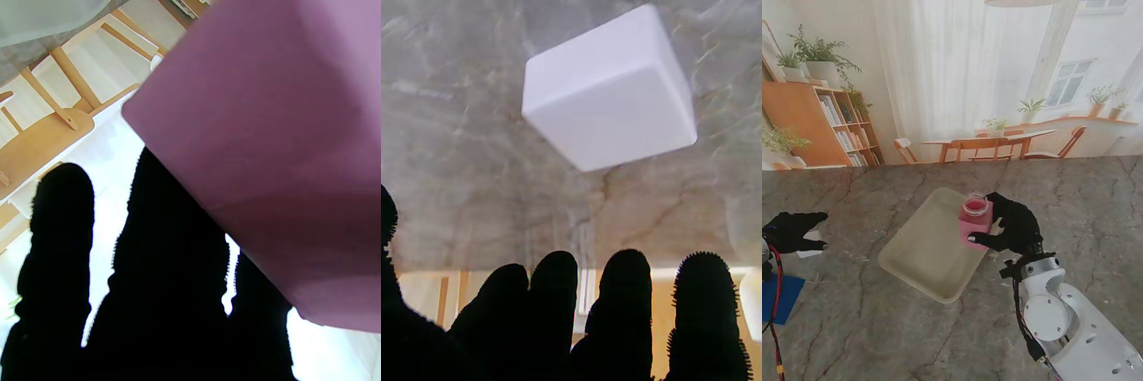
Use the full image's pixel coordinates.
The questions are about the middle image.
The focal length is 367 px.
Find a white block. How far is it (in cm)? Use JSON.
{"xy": [610, 87], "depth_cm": 13.6}
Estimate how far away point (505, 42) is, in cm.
15.8
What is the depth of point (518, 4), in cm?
14.1
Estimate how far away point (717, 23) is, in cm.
14.1
